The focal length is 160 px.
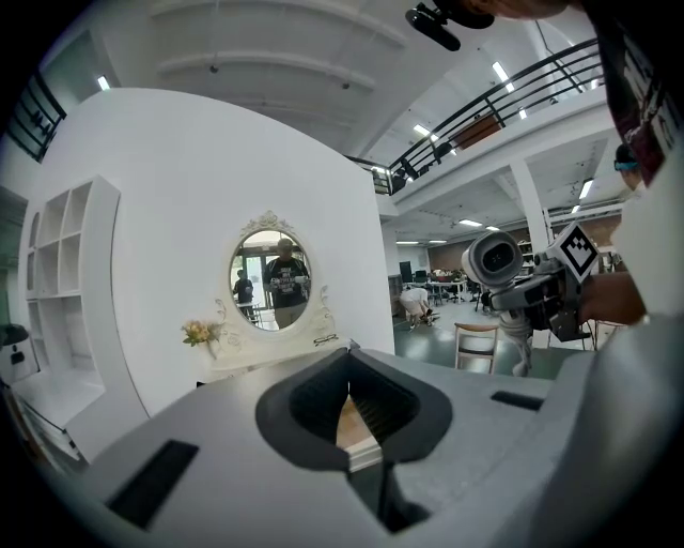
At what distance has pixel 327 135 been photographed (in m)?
4.059

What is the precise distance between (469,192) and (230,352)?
3774mm

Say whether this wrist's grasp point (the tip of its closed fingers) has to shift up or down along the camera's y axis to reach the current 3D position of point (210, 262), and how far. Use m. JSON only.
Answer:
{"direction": "up", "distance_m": 0.095}

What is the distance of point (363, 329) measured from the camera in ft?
3.450

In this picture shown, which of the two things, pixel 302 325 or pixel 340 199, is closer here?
pixel 302 325

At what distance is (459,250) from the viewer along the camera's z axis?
16.273 ft

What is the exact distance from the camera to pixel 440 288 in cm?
528.1

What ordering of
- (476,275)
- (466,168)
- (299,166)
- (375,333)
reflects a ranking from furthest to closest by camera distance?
1. (466,168)
2. (375,333)
3. (299,166)
4. (476,275)

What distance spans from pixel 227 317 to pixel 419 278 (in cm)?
556.6

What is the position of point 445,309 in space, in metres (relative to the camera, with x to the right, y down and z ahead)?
(3.044, 1.167, 4.294)

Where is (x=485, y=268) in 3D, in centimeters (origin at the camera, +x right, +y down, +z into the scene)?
(19.6, -0.4, 18.0)

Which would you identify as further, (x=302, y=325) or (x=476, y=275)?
(x=302, y=325)

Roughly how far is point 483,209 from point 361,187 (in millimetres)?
4139

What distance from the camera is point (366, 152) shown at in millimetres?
4000

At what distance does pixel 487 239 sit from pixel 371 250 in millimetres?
965

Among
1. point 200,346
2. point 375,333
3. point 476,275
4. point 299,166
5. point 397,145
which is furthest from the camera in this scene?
point 397,145

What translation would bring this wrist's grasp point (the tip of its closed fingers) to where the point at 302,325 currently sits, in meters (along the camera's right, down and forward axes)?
(-0.236, 0.258, 0.760)

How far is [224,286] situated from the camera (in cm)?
71.3

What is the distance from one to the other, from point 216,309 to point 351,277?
793 mm

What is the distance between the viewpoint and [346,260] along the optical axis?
103.2 cm

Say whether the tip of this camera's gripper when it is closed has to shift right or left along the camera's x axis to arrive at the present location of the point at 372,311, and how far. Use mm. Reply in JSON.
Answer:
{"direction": "right", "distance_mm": 195}

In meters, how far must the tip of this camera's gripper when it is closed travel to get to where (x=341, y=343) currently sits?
0.815

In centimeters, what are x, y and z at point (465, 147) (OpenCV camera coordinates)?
(207.7, -210.8, 193.9)

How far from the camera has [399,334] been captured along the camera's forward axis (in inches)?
107.52

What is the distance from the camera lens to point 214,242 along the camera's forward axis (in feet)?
2.285

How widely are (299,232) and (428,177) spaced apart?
2768 mm

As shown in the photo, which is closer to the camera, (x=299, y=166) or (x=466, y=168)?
(x=299, y=166)
